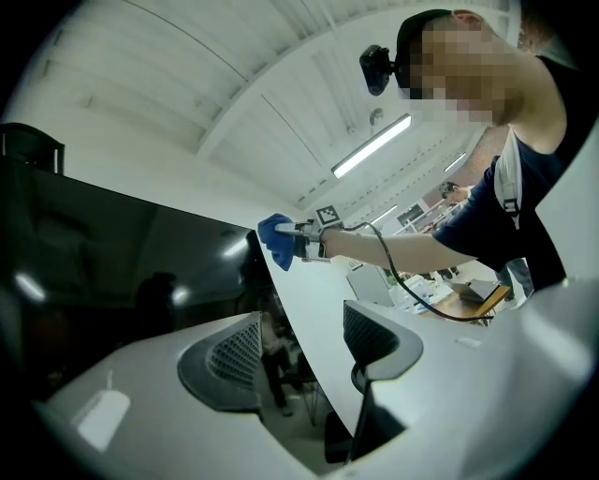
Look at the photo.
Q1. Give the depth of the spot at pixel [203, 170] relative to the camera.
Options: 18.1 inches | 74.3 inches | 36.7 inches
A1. 36.7 inches

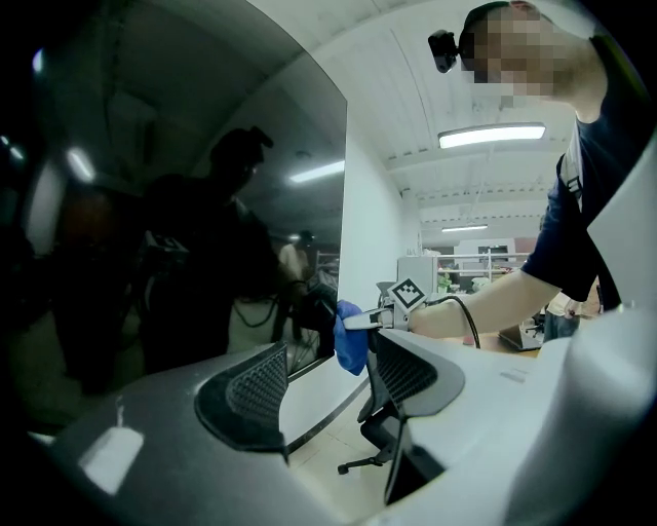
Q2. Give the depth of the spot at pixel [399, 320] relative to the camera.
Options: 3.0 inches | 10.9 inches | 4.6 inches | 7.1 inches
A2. 10.9 inches

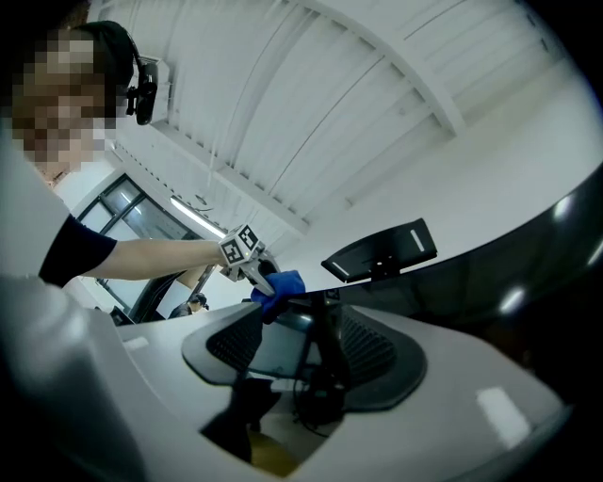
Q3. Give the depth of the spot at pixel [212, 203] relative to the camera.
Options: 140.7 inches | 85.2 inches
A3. 85.2 inches

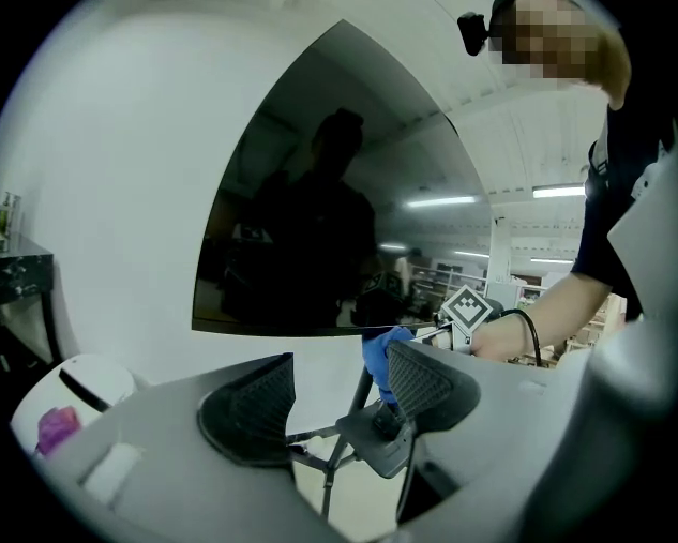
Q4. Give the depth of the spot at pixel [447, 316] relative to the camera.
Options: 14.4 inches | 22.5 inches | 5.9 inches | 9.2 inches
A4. 9.2 inches

